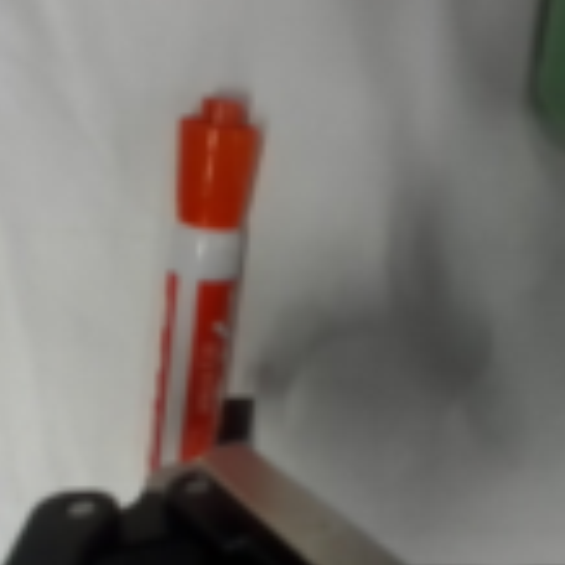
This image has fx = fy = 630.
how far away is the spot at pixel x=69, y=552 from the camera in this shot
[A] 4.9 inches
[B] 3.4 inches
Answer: [B]
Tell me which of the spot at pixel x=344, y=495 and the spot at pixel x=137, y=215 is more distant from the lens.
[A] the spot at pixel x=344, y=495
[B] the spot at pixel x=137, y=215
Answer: [A]
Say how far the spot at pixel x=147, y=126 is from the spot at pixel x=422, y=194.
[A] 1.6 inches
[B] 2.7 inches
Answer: [B]
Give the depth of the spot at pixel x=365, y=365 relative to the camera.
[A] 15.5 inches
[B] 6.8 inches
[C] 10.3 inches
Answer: [B]
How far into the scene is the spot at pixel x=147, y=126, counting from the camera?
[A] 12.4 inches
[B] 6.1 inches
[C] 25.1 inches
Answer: [B]
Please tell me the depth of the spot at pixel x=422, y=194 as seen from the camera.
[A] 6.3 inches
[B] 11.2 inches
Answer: [A]
